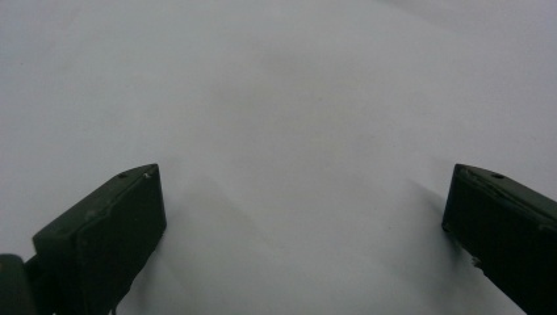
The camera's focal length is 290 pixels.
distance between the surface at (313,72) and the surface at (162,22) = 7.9 cm
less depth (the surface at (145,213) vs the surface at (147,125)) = the surface at (145,213)
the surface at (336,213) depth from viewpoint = 9.8 cm
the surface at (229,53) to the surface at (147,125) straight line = 4.9 cm
